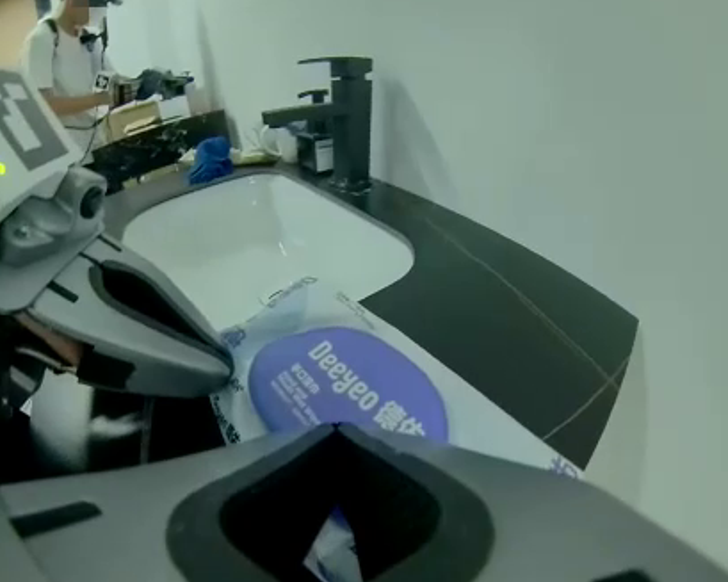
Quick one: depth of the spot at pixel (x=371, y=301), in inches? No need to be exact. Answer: About 9 in.
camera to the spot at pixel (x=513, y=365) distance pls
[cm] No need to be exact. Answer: I'd estimate 17 cm.
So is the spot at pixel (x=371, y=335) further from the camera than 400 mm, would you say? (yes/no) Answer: No
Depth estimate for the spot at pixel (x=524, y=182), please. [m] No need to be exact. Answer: That's 0.25 m.
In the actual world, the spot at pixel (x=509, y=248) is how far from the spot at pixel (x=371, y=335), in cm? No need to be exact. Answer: Around 21 cm, point to point.
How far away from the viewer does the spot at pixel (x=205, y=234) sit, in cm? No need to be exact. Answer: It's 42 cm away.
